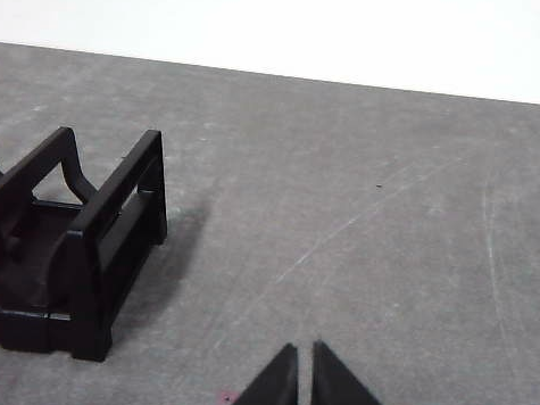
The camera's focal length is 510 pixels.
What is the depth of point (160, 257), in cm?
33.9
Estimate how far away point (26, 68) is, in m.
0.611
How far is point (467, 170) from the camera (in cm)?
50.4
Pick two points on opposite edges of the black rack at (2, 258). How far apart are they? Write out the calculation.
Actual size ≈ 12.4 cm
Opposite edges: (36, 351), (52, 133)
Apparent size = √((52 − 36)² + (351 − 133)²) = 219 px
